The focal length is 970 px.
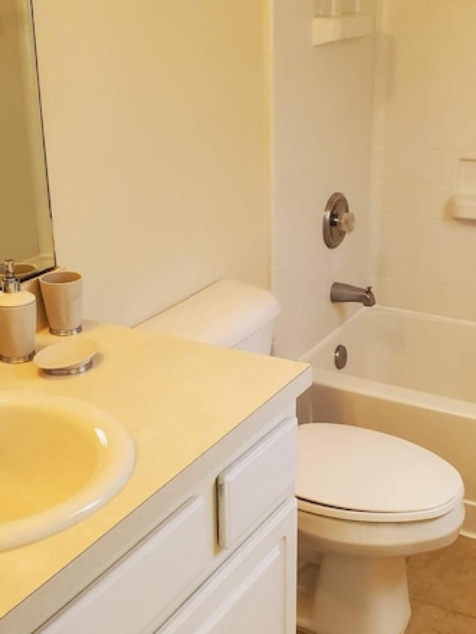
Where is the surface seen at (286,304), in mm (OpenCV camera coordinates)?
(136, -36, 2717)

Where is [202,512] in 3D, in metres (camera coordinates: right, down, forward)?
(-0.05, 0.29, 1.41)

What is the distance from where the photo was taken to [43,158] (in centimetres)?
179

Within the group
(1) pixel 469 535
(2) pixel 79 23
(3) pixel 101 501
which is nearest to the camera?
(3) pixel 101 501

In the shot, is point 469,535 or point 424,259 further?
point 424,259

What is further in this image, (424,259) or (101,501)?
(424,259)

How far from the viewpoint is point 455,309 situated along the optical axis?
3.24 meters

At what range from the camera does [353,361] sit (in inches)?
127

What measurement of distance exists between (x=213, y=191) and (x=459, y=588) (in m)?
1.18

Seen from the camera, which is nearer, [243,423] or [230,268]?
[243,423]

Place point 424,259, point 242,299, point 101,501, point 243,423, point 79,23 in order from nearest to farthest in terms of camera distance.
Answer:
point 101,501
point 243,423
point 79,23
point 242,299
point 424,259

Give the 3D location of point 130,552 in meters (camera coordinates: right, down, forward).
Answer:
(-0.14, 0.31, 1.26)

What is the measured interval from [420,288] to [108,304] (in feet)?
5.04

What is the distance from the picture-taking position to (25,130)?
1.74 meters

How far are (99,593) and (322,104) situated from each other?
1847 mm

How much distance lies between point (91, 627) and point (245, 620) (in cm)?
46

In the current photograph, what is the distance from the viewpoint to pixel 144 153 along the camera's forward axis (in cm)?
206

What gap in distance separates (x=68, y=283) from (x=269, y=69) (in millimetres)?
962

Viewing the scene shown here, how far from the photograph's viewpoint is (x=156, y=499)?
50.1 inches

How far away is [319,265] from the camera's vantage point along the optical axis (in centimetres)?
289

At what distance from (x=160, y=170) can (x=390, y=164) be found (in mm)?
1287

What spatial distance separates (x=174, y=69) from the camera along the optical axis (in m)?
2.11

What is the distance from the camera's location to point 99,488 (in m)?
1.25
